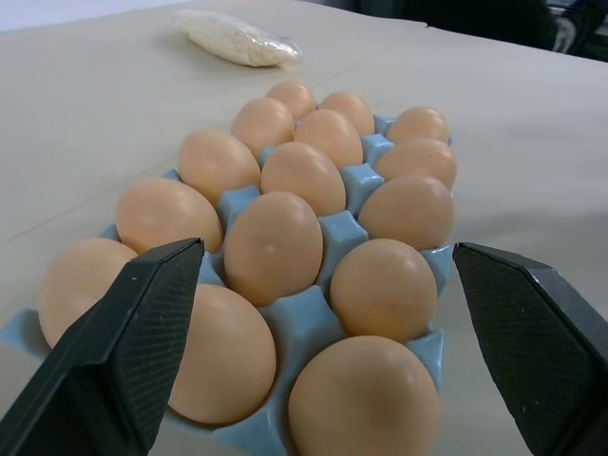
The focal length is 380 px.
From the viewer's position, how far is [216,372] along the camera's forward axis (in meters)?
0.11

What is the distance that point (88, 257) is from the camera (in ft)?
0.43

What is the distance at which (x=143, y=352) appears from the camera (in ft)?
0.21

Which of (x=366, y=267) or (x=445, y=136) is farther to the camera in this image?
(x=445, y=136)

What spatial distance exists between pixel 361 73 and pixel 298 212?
0.36 m

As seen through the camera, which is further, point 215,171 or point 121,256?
point 215,171

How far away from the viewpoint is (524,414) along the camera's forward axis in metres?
0.07

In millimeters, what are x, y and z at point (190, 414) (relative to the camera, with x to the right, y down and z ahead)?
(-33, 55, 110)

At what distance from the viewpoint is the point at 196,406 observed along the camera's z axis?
10.9 centimetres

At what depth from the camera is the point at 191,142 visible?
0.653 feet

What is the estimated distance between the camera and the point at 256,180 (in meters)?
0.20

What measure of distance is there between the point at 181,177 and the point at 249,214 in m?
0.07

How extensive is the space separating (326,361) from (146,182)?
0.354 ft

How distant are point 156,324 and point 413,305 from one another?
9.2 centimetres

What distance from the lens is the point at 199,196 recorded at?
172 millimetres

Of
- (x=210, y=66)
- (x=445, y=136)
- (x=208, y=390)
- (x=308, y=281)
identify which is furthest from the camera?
(x=210, y=66)

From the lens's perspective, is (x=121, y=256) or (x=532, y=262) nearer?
(x=532, y=262)

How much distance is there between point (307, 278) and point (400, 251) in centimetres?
3.7

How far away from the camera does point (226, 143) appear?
198 mm

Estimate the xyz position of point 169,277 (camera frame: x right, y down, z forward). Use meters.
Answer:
(-0.028, 0.010, 0.078)

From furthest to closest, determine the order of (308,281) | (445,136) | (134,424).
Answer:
(445,136) → (308,281) → (134,424)

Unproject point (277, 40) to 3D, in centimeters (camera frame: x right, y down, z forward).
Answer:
(-2.9, -22.2, 43.6)
